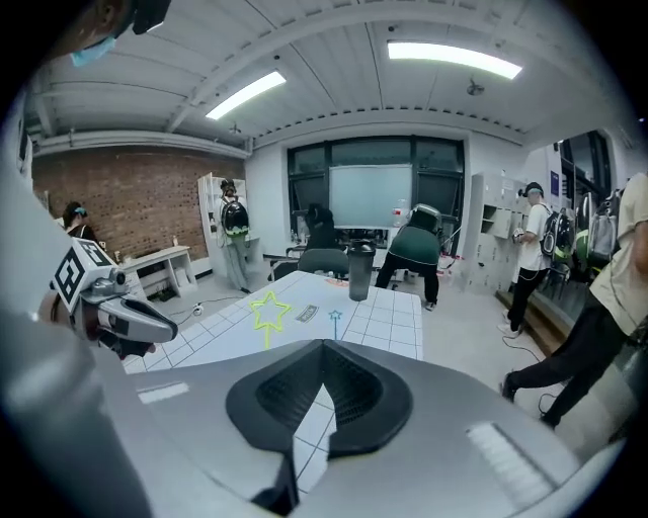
Next, the distance between the dark tumbler located at (359, 271) and the yellow star located at (269, 309).
[A] 0.7ft [B] 0.5ft [C] 0.3ft [D] 1.1ft
Answer: D
So is point (307, 220) further from the camera than 20ft, would you say?
[A] Yes [B] No
Answer: B
depth of the yellow star located at (269, 309)
[A] 1.6ft [B] 0.5ft [C] 0.9ft
Answer: A
What depth does the camera see the dark tumbler located at (359, 271) at?
[A] 1.6ft [B] 0.9ft
Answer: A
For this image, determine the depth of point (196, 279).
[A] 3.4ft [B] 13.1ft [C] 5.3ft [D] 8.4ft
Answer: D
For this image, is the camera closer to point (220, 286) or not, when compared with point (279, 143)?
[A] Yes [B] No
Answer: A
